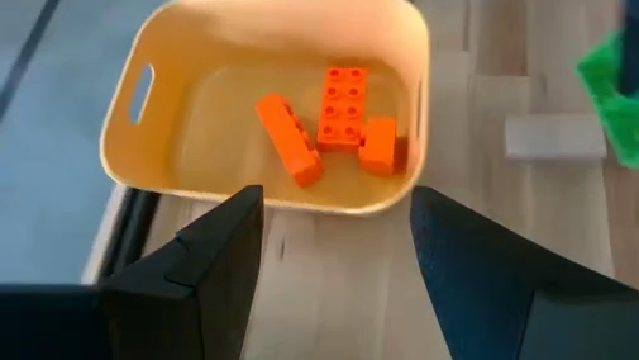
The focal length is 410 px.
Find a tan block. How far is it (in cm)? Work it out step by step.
Position in the image: (553, 137)
Edges: (555, 114), (555, 160)
Span in the image = 160 − 114 = 46 px
Real span ≈ 3.4 cm
Distance = focal length × real span / span in the image = 410 × 3.4 / 46 = 30.3 cm
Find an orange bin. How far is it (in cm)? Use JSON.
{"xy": [277, 94], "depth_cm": 30.9}
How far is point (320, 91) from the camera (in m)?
0.34
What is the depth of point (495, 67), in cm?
32.1
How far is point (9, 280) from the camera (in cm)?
122.2
